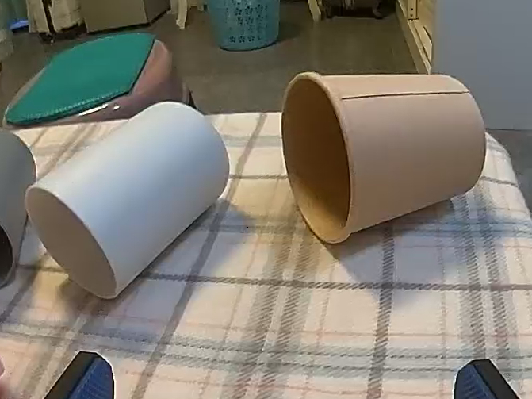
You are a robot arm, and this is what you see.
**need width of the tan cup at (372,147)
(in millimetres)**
Just about 74 mm.

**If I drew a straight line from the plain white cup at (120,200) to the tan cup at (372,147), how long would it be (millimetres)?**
The distance is about 119 mm.

